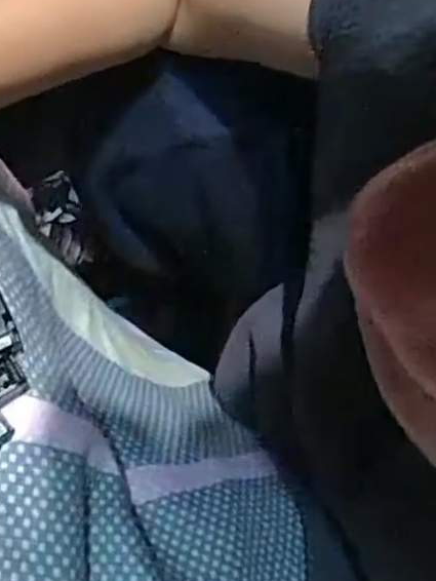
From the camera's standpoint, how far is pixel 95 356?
1.482 feet

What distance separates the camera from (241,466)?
16.09 inches

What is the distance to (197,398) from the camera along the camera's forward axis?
1.612ft

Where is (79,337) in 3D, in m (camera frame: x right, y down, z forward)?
(-0.090, 0.030, 0.442)

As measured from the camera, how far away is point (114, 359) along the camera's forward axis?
1.571 feet

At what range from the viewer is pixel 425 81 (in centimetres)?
26.0

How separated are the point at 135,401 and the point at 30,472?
151 millimetres

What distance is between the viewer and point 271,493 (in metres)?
0.40

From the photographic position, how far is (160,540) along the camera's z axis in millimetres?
358

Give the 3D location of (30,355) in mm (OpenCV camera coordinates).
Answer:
(-84, 29, 304)

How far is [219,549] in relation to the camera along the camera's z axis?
1.226ft

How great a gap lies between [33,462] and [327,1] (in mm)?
224

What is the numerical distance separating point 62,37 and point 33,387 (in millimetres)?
161

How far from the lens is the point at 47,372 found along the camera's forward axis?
0.31 metres

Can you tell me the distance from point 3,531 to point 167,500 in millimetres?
104

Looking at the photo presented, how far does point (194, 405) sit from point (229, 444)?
53 mm

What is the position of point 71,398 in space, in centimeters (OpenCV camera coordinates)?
(-6.9, 5.0, 32.3)
